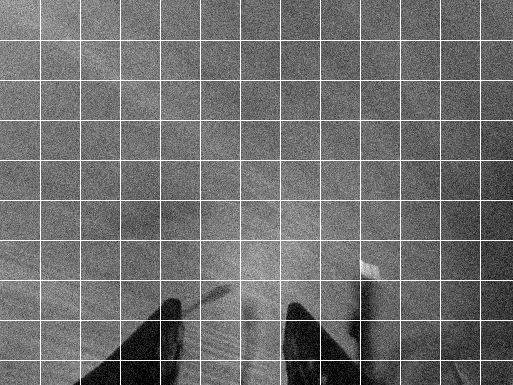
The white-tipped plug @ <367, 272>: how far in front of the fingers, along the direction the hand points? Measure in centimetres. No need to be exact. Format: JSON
{"estimate_cm": 27}
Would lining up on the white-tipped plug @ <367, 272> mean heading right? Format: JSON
{"estimate": true}
